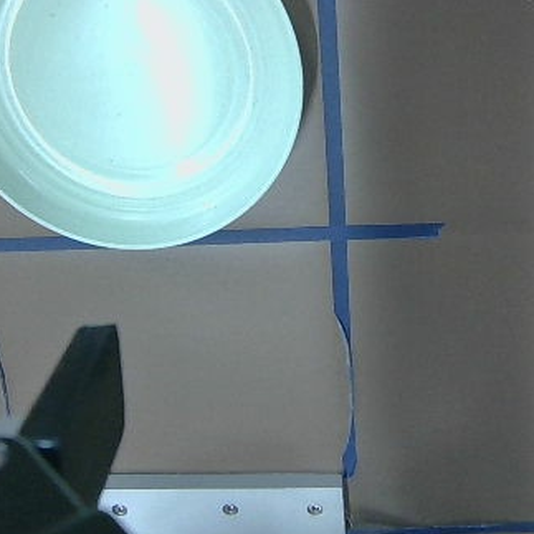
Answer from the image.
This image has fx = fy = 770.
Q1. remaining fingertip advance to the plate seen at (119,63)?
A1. The axial distance from the jaws to the plate is 10.8 in.

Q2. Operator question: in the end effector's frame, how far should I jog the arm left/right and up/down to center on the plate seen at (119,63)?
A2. In the gripper's frame, pointing the fingers straight at the plate seen at (119,63) calls for a shift of 4.5 in to the left and 1.2 in up.

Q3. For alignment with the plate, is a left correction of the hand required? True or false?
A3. True.

